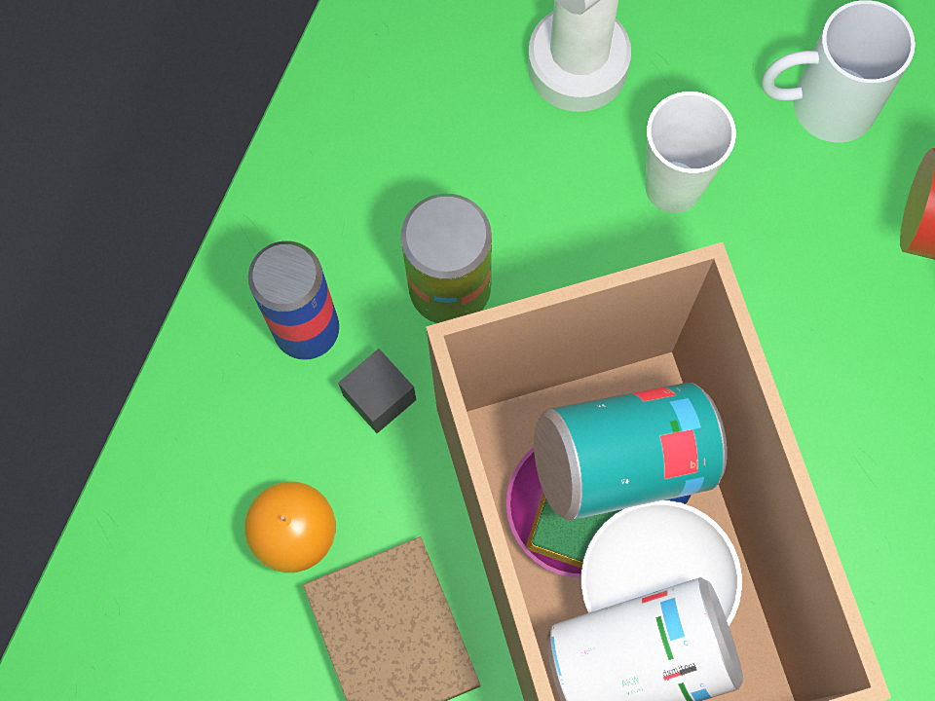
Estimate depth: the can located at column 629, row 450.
91.6 centimetres
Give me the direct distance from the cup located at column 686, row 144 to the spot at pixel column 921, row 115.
20.9 centimetres
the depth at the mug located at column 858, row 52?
117.4 centimetres
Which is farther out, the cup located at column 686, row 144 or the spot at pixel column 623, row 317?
the cup located at column 686, row 144
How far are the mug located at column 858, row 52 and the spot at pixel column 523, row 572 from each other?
50.3 centimetres
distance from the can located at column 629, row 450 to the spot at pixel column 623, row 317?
12.1 centimetres
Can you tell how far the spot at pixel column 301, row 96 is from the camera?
120.6 centimetres
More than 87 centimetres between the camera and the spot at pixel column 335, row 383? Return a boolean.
true
